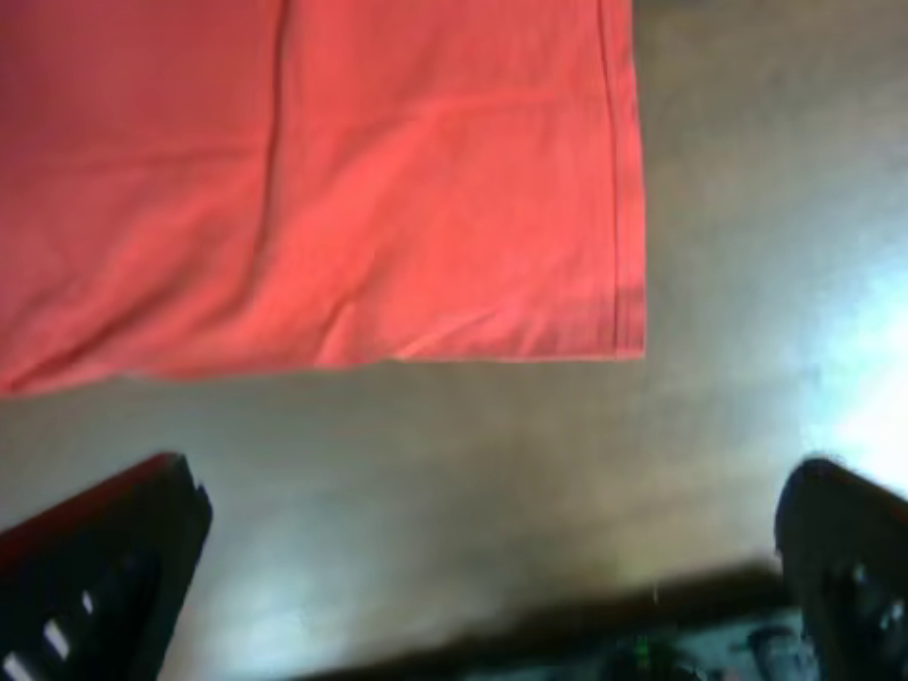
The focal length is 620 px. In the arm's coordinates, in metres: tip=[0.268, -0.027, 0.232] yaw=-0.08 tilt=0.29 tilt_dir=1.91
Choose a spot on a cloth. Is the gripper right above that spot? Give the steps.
Cloth: pixel (224, 186)
Where the gripper would land: (547, 329)
Offset right in the image ≈ -0.178 m
Offset up in the image ≈ 0.077 m
Image right, in the arm's axes = (cos(yaw), sin(yaw)) = (cos(-0.08), sin(-0.08)) = (0.997, -0.080)
Image up, in the arm's axes = (-sin(yaw), cos(yaw)) = (0.080, 0.997)
Move = offset right * image right + offset up * image up = -0.178 * (0.997, -0.080) + 0.077 * (0.080, 0.997) = (-0.171, 0.091) m
Goal = tip + move = (0.268, -0.027) + (-0.171, 0.091) = (0.097, 0.064) m
Length of the move = sqrt((-0.171)^2 + 0.091^2) = 0.194 m
Lined up (within 0.02 m)? 0.194 >= 0.02, so no
